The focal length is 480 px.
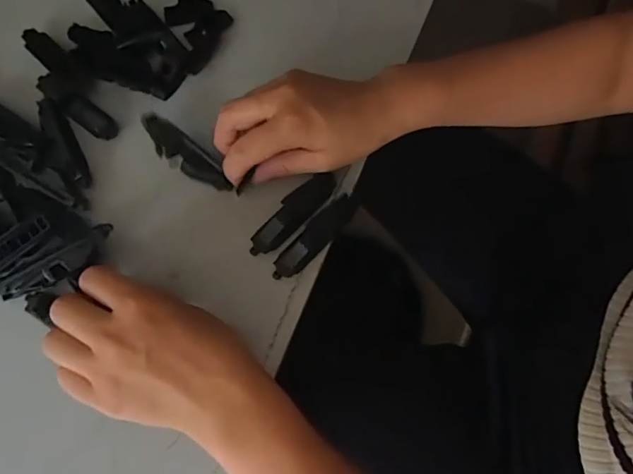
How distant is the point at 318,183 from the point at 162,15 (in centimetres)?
20.5

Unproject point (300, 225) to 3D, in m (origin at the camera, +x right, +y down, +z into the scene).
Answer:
(-0.012, -0.009, 0.357)

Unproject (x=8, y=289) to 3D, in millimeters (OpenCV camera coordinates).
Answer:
(-201, 34, 315)

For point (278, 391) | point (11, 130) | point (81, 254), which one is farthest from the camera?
point (11, 130)

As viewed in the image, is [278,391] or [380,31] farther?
[380,31]

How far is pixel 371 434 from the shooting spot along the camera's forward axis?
17.88 inches

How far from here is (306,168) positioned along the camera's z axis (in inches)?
13.71

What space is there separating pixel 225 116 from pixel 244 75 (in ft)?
0.289

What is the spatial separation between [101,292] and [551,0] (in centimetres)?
118.8

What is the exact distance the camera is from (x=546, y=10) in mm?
1105

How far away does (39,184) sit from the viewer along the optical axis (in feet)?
1.141

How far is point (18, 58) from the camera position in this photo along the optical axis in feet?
1.283

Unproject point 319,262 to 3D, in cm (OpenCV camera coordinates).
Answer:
(0.2, 1.8, 35.3)

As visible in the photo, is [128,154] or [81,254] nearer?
[81,254]

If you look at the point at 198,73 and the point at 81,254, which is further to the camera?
the point at 198,73

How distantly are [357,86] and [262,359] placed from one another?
0.674 feet

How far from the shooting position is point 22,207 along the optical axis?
1.135 feet

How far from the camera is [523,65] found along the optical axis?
13.64 inches

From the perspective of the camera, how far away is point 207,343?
0.908 feet

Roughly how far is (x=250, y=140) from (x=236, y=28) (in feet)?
0.491

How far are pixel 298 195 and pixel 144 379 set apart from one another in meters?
0.164

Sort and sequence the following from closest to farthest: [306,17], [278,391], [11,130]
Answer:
[278,391]
[11,130]
[306,17]

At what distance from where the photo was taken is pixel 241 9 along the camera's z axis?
1.338 feet
